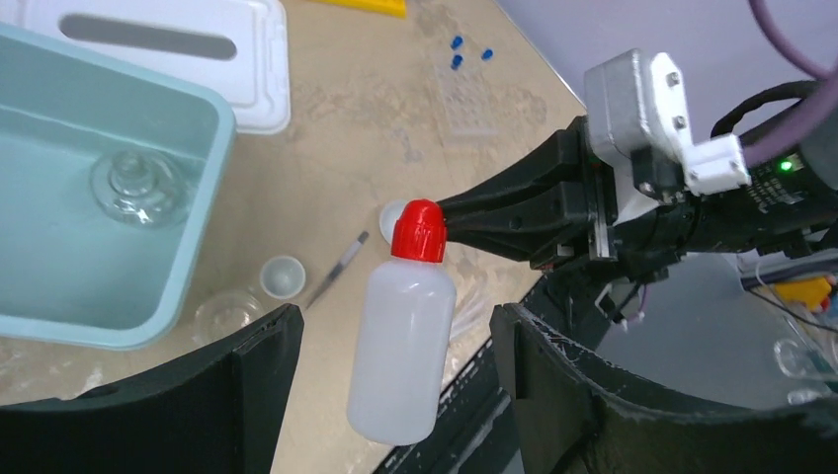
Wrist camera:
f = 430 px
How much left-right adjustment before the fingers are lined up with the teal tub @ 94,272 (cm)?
Best guess: 30.7 centimetres to the left.
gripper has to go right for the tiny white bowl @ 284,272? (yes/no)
No
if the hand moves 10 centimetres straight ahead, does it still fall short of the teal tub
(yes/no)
Yes
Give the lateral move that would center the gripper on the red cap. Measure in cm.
About 0.5 centimetres to the right.
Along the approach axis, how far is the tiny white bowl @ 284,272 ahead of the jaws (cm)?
Approx. 19.4 centimetres.
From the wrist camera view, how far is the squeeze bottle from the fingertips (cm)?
About 10.0 centimetres straight-line.
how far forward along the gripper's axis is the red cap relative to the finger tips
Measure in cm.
Around 9.4 centimetres forward.
